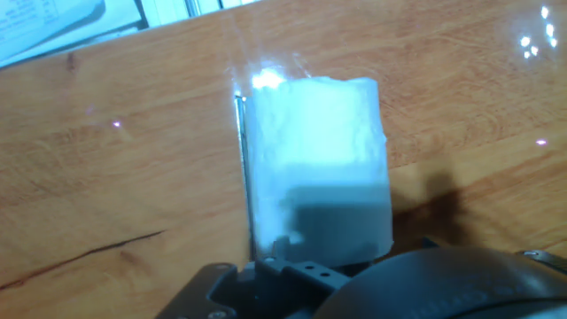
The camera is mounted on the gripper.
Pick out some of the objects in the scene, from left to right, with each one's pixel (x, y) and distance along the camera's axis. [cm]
white paper sheet: [28, 28]; 32.4 cm
thin metal rod: [240, 102]; 33.8 cm
white cylindrical object: [319, 180]; 23.0 cm

